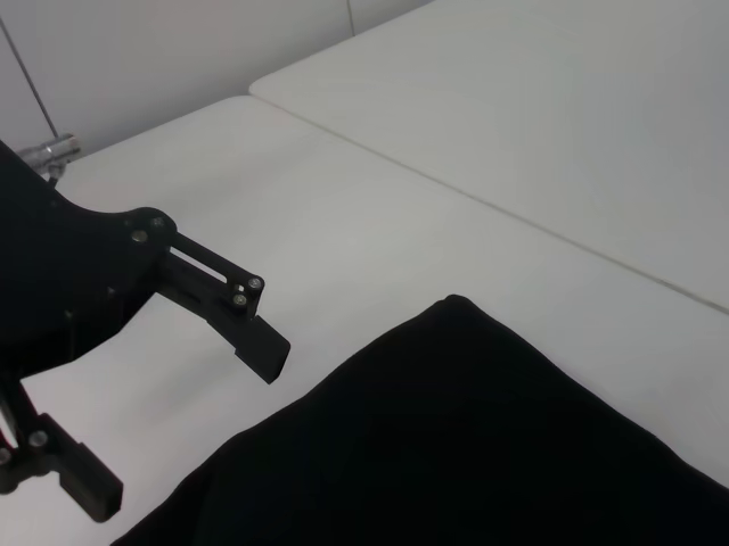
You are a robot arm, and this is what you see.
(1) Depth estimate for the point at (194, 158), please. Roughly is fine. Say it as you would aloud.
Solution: sixty-nine centimetres
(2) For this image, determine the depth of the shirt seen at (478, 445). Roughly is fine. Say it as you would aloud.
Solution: thirty-five centimetres
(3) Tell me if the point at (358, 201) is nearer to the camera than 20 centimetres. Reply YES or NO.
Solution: NO
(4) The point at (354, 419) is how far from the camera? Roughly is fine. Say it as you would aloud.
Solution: thirty-seven centimetres
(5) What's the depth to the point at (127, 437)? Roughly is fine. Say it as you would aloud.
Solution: forty centimetres
